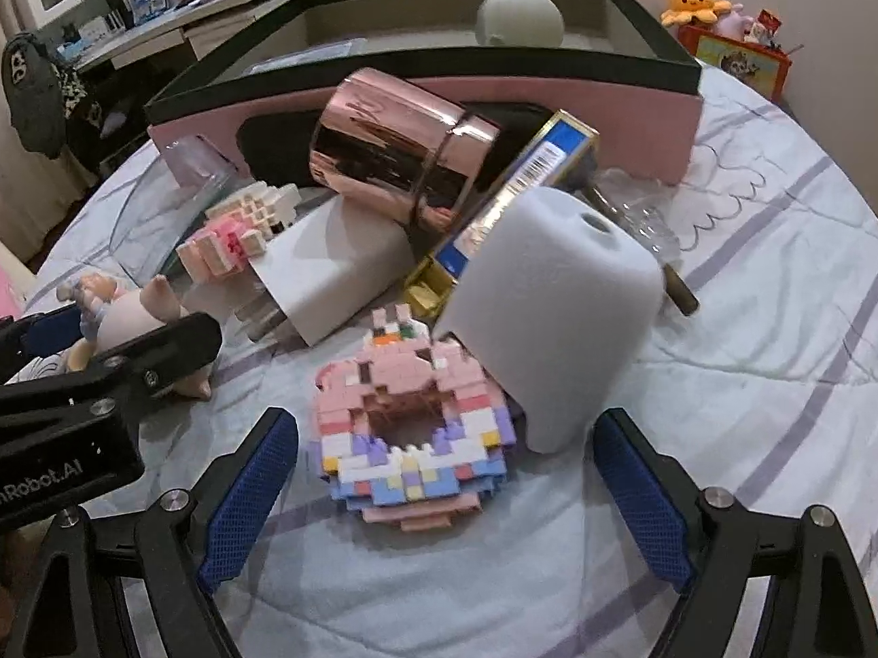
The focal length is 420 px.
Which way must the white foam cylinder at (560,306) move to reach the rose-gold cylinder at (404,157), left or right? left
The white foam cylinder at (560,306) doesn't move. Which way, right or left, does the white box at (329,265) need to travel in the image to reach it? right
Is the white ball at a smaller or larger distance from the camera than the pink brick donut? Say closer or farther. farther
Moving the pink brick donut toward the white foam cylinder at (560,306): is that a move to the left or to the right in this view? right
